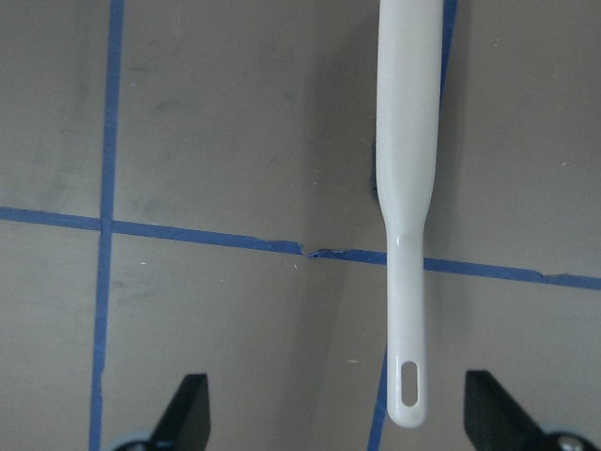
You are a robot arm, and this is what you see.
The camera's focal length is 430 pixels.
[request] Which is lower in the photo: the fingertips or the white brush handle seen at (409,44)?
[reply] In the photo, the fingertips appear lower than the white brush handle seen at (409,44).
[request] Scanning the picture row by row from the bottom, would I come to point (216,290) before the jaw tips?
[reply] No.
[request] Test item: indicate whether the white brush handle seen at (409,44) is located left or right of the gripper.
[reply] The answer is right.
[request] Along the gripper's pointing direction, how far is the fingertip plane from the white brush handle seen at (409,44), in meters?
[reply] 0.117 meters along the approach axis.
